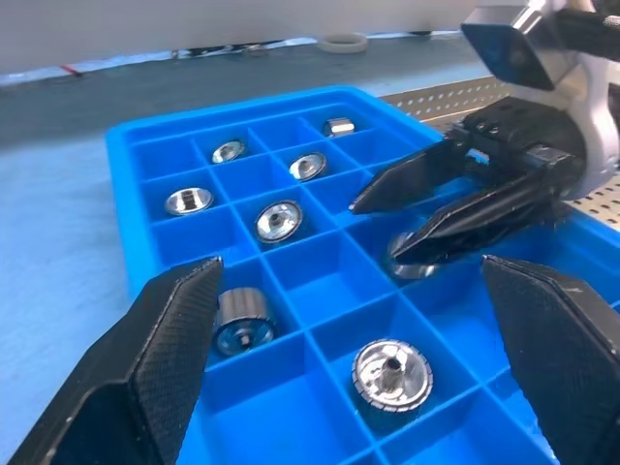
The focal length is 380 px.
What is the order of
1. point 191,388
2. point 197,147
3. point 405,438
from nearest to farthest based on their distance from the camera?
point 191,388, point 405,438, point 197,147

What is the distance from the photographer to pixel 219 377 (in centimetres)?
16.6

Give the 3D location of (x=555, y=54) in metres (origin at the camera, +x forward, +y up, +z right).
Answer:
(0.163, 0.077, 0.107)

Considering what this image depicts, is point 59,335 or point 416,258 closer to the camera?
point 416,258

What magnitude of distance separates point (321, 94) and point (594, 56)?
0.790ft

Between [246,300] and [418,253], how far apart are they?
91mm

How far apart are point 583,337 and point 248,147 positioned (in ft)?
1.043

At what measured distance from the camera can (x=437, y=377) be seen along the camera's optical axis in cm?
17.9

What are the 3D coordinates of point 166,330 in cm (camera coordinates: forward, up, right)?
(6.9, -1.8, -2.6)

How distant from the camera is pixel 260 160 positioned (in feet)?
1.020

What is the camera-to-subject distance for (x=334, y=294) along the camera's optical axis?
237mm

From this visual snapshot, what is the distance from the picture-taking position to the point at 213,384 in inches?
6.58

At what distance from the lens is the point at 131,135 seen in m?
0.312

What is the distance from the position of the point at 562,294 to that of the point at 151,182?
0.887ft

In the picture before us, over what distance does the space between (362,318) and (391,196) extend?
80 mm

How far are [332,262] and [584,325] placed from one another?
182mm

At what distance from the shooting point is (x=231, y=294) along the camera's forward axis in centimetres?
20.4

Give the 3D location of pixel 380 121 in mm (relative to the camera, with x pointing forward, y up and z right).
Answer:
(342, 100, 64)

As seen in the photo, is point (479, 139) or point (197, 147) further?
point (197, 147)

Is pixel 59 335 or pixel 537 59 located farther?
pixel 59 335

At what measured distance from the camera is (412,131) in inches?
12.23

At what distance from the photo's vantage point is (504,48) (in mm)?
173

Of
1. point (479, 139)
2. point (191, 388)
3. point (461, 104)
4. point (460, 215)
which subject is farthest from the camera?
point (461, 104)
